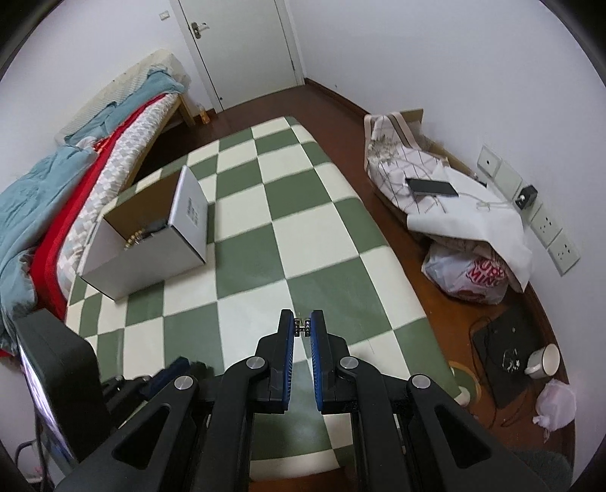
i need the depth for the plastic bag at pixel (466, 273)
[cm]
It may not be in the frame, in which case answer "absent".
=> The camera is 48.8cm from the plastic bag at pixel (466, 273).
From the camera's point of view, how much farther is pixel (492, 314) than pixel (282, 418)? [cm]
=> It's 36.2cm deeper.
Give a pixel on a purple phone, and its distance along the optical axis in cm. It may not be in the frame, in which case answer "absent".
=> absent
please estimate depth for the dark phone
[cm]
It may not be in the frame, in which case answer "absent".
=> Maybe 56.8cm.
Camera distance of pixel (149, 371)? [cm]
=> 19.5cm from the camera.
